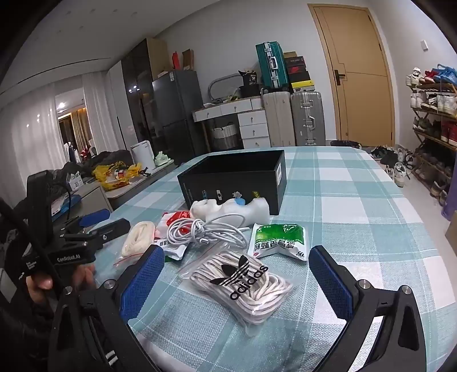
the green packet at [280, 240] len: 7.4cm
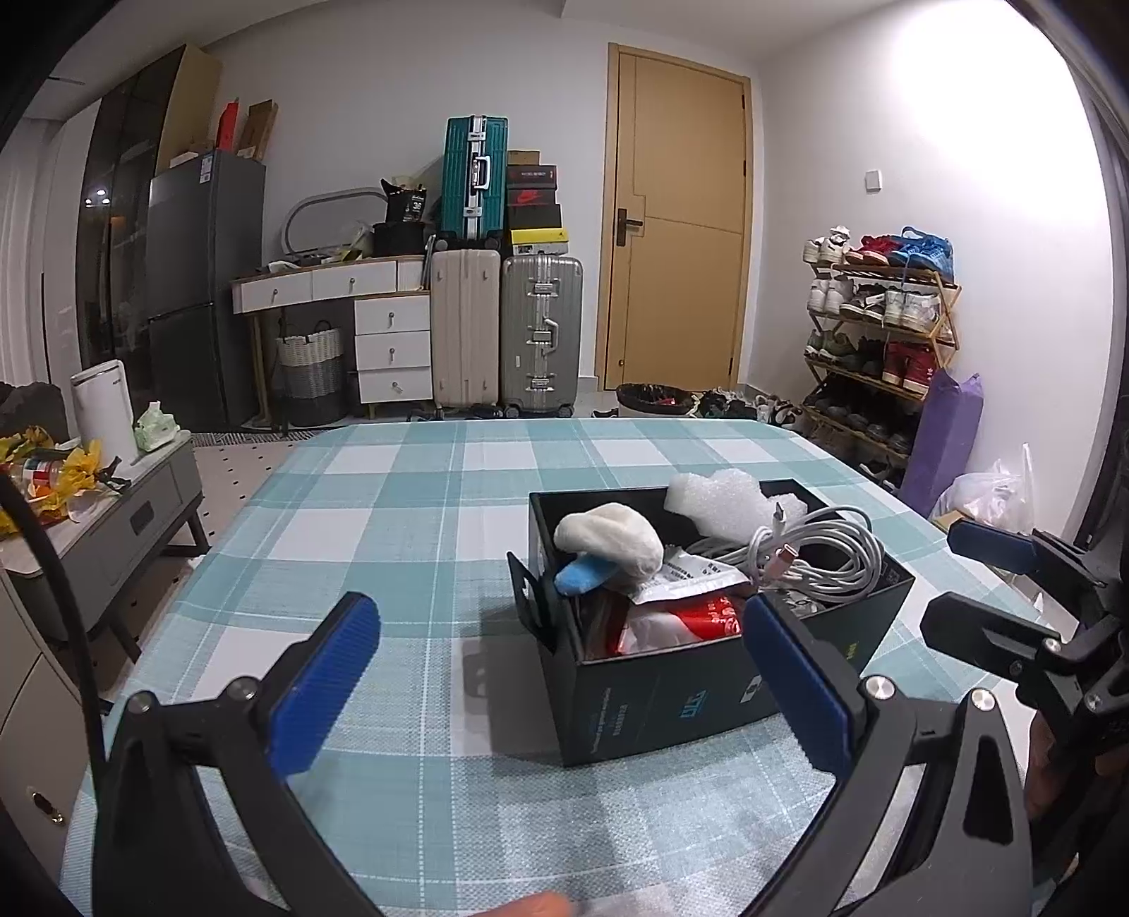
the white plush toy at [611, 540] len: 4.1cm
